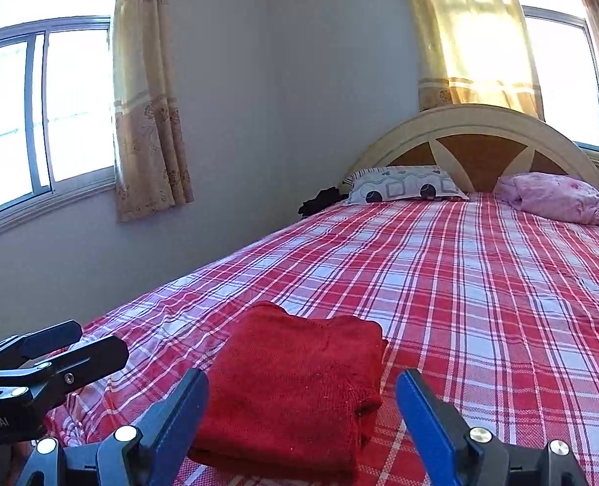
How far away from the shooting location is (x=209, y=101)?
5.507ft

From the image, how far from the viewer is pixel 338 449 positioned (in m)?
0.24

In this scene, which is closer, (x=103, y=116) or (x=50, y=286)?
(x=50, y=286)

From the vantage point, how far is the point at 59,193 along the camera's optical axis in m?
1.07

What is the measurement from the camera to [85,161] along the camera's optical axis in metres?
1.19

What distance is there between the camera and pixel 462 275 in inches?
25.89

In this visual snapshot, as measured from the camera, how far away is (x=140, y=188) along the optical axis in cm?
132.1

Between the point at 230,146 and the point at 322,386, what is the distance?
5.910ft

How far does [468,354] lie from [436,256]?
41.5cm

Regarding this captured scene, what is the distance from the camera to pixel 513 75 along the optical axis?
126.6 cm

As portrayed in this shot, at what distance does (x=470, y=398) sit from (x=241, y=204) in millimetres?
1844

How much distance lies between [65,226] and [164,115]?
71.7 centimetres

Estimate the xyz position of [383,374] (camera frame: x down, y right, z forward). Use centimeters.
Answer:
(18.9, 12.4, 39.8)

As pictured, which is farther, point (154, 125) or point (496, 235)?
point (154, 125)

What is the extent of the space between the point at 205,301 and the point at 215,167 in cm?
128.5

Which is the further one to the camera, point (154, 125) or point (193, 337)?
point (154, 125)

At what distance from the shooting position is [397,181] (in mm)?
1441

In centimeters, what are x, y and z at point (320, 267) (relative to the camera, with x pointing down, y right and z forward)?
(6.4, 5.5, 79.0)

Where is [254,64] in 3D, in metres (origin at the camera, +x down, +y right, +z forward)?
(-1.351, -0.325, 1.958)

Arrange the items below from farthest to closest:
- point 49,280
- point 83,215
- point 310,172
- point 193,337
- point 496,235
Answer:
1. point 310,172
2. point 83,215
3. point 49,280
4. point 496,235
5. point 193,337

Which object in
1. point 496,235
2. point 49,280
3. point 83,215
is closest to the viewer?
point 496,235

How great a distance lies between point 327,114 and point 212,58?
892mm

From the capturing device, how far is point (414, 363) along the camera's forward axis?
0.41m
